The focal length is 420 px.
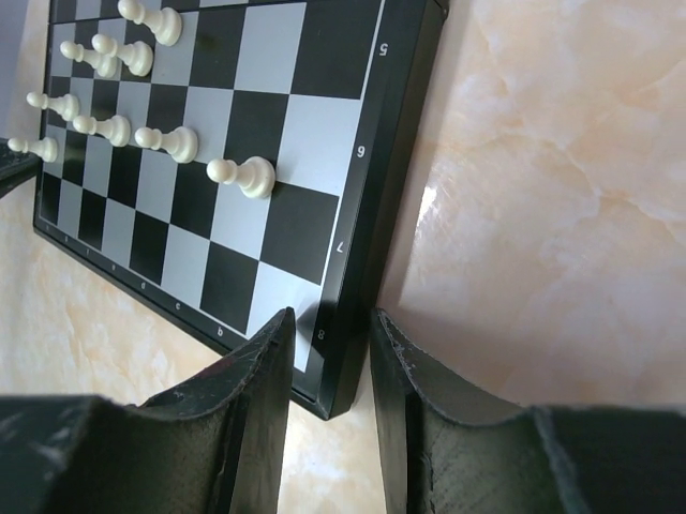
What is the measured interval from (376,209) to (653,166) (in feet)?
0.245

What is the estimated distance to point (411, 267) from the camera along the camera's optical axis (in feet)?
0.472

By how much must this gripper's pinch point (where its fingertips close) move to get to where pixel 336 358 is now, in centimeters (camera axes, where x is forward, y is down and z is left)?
(-0.3, 1.4, -0.1)

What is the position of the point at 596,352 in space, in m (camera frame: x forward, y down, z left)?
(0.112, 0.025, -0.068)

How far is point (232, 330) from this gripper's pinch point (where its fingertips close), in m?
0.052

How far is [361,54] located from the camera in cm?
13.6

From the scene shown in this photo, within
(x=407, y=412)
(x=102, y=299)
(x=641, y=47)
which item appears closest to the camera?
(x=407, y=412)

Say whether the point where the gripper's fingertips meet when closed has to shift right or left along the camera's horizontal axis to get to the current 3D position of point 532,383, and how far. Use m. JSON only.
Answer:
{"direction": "right", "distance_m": 0.059}

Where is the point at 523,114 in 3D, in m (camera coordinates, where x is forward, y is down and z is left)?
(0.121, -0.043, -0.052)

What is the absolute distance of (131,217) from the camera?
0.729ft

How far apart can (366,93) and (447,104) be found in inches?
1.04

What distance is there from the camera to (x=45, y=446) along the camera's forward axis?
31 mm

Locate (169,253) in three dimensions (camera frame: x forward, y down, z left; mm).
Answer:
(202, -4, 83)

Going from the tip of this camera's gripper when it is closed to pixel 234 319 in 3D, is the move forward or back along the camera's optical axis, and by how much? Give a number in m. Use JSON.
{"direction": "forward", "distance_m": 0.026}

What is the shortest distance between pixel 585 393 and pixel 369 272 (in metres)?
0.072

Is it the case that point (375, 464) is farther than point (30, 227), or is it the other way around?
point (30, 227)

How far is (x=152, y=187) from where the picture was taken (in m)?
0.209

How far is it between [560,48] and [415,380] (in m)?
0.099

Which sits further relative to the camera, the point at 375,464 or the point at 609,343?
the point at 375,464

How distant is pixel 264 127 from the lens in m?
0.162

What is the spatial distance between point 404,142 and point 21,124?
0.371 metres

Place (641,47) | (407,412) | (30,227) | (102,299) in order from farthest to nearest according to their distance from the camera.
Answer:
(30,227), (102,299), (641,47), (407,412)

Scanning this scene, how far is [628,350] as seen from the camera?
108mm

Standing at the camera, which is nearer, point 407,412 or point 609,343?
point 407,412

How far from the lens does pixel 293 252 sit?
0.509ft

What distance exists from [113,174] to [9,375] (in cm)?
28.7

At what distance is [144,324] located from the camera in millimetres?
246
